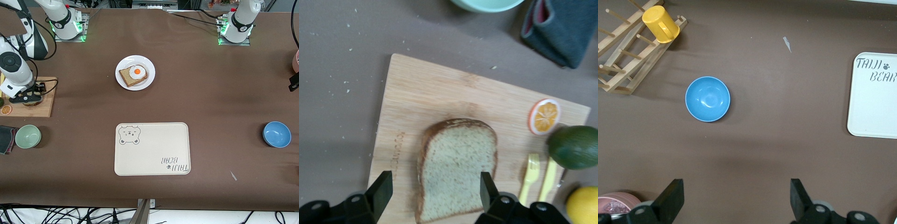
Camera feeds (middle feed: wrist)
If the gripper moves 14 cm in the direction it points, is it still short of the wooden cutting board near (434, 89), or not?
No
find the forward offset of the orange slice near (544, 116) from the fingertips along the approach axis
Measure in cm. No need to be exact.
Roughly 11 cm
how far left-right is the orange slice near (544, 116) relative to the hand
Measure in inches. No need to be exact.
Right by 6 in
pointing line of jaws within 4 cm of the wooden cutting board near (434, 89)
No
